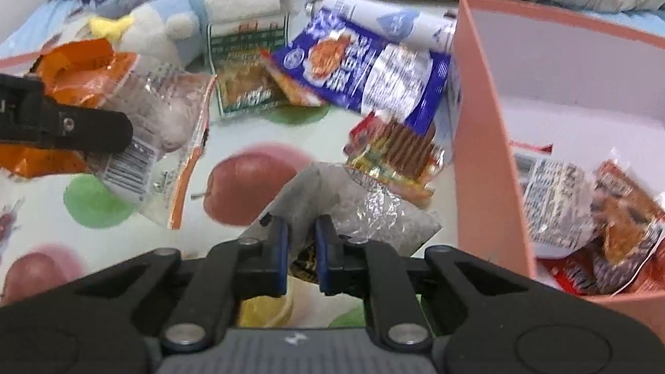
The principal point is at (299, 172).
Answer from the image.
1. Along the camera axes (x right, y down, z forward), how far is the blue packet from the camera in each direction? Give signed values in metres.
0.068, -0.067, 0.404
